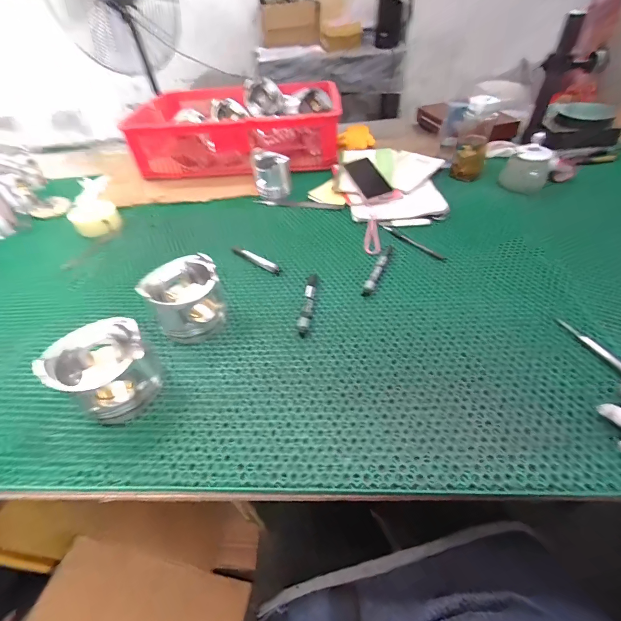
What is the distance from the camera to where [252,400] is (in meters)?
0.453

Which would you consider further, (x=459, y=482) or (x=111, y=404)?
(x=111, y=404)

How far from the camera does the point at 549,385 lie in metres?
0.438

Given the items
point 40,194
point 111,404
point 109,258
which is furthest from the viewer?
point 40,194

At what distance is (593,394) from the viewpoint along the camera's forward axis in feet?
1.388

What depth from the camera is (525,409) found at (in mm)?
421

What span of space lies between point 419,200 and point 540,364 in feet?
1.514

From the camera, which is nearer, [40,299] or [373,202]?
[40,299]

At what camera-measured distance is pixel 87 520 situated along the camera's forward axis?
663 millimetres

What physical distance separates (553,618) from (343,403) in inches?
12.32

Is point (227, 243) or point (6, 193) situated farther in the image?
point (6, 193)

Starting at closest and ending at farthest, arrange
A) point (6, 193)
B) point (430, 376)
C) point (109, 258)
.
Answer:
point (430, 376) → point (109, 258) → point (6, 193)

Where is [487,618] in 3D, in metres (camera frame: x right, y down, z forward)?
(0.193, 0.337, 0.358)

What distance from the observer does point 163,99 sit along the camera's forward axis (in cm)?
104.8

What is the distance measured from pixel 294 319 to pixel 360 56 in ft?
6.001

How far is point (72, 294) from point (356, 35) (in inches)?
75.82

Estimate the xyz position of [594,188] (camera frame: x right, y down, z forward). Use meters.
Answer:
(0.522, -0.225, 0.602)

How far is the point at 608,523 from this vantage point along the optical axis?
0.664 meters

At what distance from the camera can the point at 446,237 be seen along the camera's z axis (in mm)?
710

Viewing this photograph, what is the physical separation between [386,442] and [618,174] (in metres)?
0.555

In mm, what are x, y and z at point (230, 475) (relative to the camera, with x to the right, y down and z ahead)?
(-94, 194, 387)

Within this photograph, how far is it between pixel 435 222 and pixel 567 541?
2.506 feet

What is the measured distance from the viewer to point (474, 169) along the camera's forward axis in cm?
85.5
